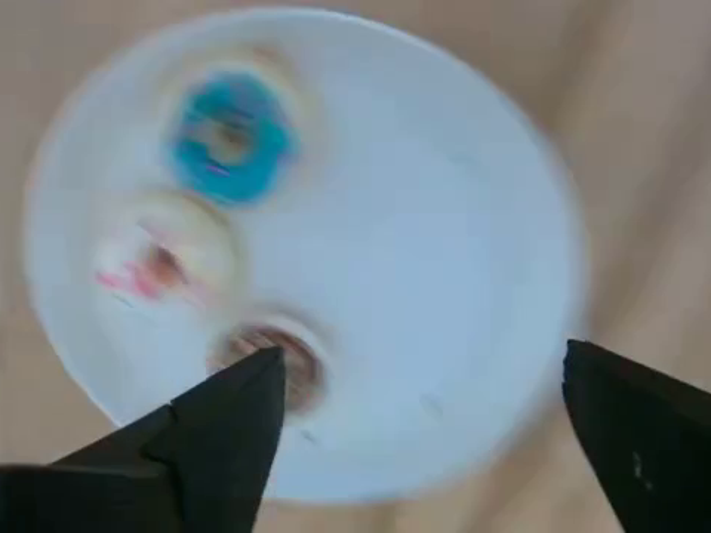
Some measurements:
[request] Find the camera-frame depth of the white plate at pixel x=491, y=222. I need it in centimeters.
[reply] Around 16.7 centimeters.
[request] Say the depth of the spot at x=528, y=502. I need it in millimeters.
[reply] Maybe 243 millimeters.
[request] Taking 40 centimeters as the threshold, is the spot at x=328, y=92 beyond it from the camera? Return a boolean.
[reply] false
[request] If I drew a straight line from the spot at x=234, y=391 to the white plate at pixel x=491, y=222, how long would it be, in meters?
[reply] Roughly 0.116 meters in a straight line.
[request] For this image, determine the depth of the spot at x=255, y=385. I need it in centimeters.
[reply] About 8.7 centimeters from the camera.
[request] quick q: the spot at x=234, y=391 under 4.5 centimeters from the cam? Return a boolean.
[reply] false
